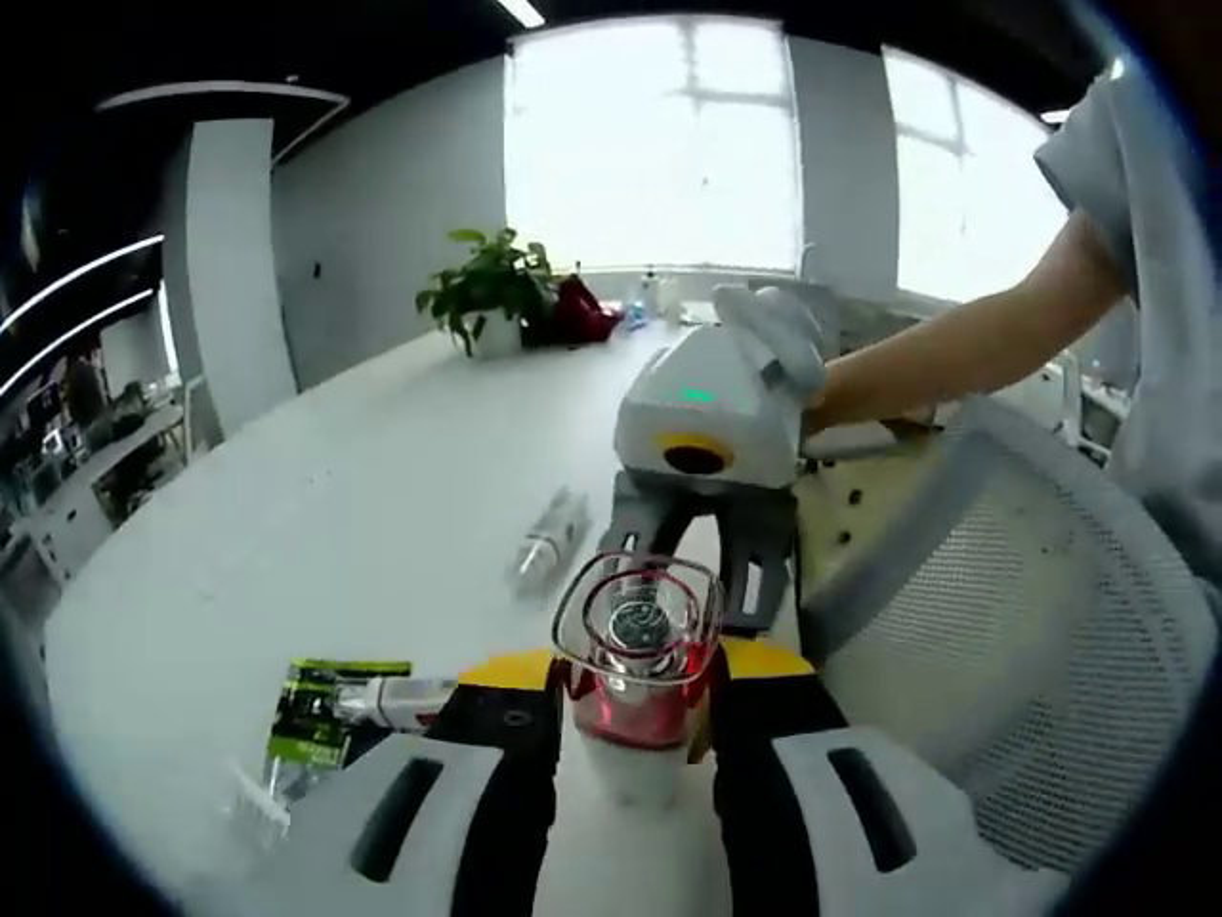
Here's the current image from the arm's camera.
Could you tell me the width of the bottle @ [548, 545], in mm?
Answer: Something like 40 millimetres.
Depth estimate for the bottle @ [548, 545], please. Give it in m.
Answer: Depth: 0.319 metres.
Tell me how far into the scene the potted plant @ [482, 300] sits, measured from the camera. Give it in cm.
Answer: Depth: 88.6 centimetres.
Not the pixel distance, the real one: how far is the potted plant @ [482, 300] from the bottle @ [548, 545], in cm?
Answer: About 77.5 centimetres.
